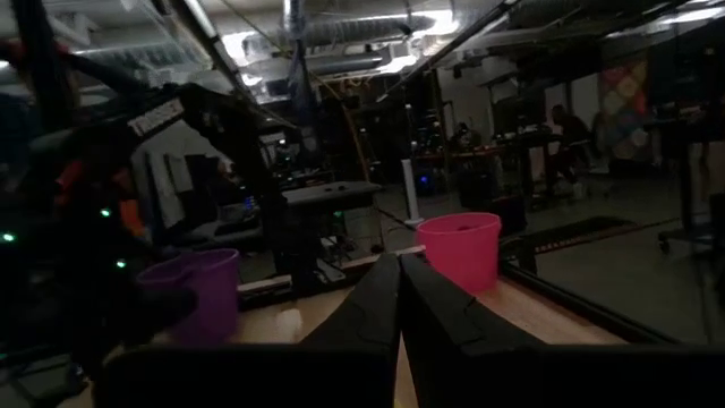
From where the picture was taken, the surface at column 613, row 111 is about 5.195 m away.
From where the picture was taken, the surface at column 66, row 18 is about 3.741 m away.
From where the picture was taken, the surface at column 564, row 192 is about 5.125 m away.
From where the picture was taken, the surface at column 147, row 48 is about 4.221 m away.
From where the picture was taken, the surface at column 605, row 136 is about 5.330 m away.
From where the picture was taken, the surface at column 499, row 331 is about 0.063 m away.
